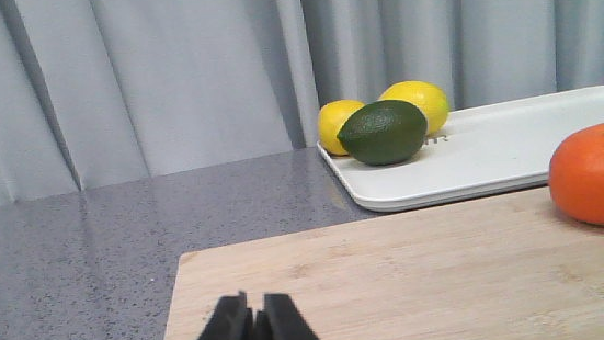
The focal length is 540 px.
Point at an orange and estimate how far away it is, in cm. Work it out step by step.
Location: (579, 172)
Edges: (576, 133), (576, 219)
Apparent size = 219 - 133 = 86 px
Actual size ≈ 5.2 cm
Distance = focal length * actual size / apparent size = 540 * 5.2 / 86 = 32.7 cm
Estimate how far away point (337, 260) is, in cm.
33.5
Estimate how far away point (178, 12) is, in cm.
62.4
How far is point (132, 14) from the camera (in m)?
0.620
